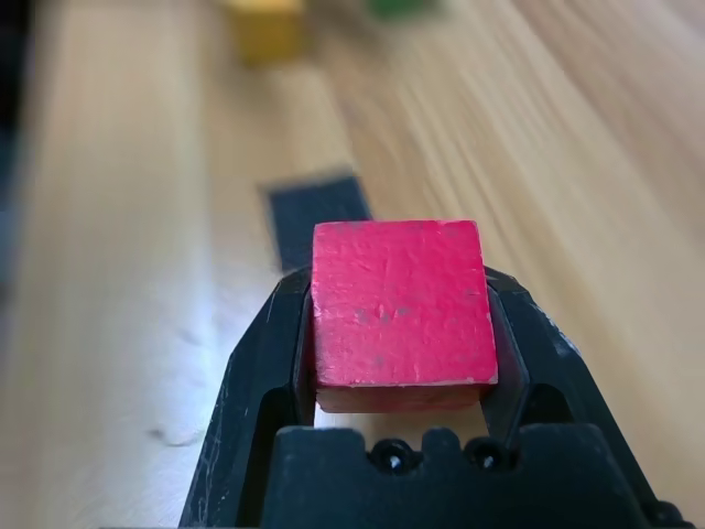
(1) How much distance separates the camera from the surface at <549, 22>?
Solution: 28.2 cm
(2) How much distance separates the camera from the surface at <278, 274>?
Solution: 19.6 cm
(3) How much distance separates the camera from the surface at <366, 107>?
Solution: 24.8 cm
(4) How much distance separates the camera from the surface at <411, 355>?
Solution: 9.8 cm
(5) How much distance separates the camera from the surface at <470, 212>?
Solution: 20.9 cm
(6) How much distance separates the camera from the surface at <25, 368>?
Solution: 17.6 cm
